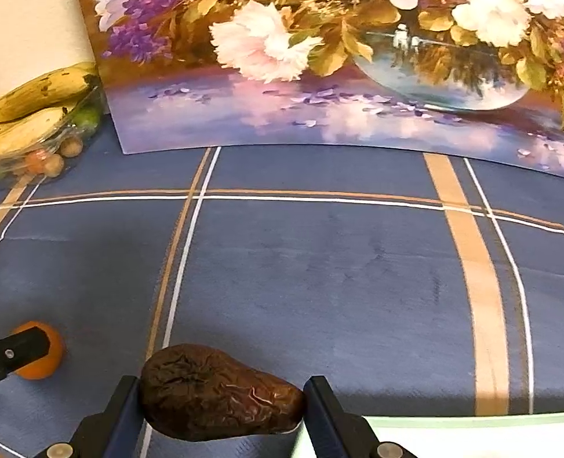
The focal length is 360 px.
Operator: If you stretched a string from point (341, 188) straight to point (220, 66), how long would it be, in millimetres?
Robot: Approximately 142 mm.
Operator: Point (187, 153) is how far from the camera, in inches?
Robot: Approximately 12.6 in.
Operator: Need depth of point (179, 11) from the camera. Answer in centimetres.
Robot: Approximately 24.6 cm.
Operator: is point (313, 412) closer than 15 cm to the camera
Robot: Yes.
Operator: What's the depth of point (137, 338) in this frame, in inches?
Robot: Approximately 7.9 in.
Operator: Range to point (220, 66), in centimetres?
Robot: Approximately 27.8 cm.
